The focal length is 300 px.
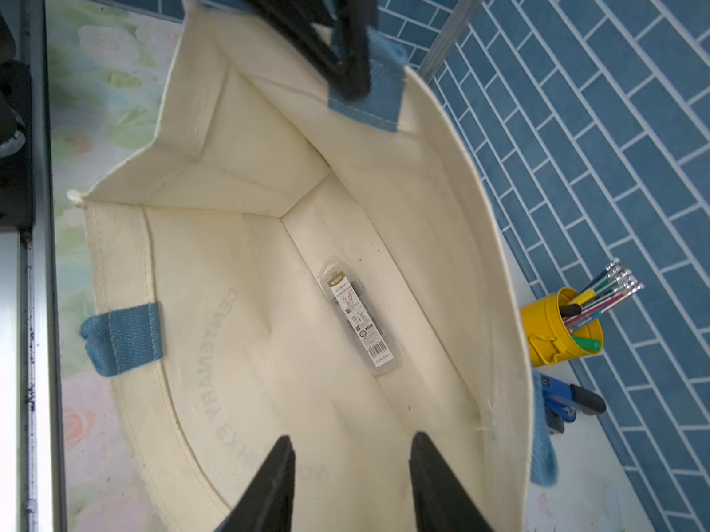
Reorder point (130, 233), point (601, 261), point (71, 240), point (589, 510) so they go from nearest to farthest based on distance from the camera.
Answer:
point (130, 233), point (71, 240), point (589, 510), point (601, 261)

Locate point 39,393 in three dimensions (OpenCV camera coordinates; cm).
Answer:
(-26.0, 9.8, 23.3)

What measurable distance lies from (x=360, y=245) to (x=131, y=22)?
49.9 cm

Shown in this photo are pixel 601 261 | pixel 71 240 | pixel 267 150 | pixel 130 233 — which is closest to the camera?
pixel 130 233

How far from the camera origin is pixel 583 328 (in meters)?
0.46

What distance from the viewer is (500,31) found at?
26.82 inches

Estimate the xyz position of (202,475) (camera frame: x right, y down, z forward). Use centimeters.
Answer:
(-10.1, 12.9, 19.0)

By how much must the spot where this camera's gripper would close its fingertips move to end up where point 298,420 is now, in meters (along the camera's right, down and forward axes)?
(-0.050, 0.080, 0.179)

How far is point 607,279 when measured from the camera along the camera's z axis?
438 mm

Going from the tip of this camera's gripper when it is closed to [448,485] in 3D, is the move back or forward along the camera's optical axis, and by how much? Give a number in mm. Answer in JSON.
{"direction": "back", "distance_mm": 23}

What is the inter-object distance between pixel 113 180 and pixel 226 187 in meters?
0.07

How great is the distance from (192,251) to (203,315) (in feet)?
0.15

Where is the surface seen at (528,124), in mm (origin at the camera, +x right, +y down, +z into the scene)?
(364, -277, 652)

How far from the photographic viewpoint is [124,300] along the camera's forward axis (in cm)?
17.7

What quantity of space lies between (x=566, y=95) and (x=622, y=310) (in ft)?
1.25

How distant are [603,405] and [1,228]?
0.81m

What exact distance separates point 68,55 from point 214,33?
1.397 feet

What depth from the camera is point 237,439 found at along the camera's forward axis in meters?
0.22

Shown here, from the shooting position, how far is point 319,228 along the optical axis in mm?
324

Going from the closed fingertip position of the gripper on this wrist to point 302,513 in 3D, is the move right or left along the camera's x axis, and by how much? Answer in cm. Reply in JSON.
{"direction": "left", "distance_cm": 3.5}

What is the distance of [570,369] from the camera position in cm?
58.8

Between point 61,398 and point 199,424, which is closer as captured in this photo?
point 199,424

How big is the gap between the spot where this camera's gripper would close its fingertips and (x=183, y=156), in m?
0.16

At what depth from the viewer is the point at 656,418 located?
1.634 feet

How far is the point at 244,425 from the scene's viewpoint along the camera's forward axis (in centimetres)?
22.8

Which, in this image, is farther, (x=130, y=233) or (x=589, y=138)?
(x=589, y=138)

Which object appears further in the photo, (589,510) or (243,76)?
(589,510)
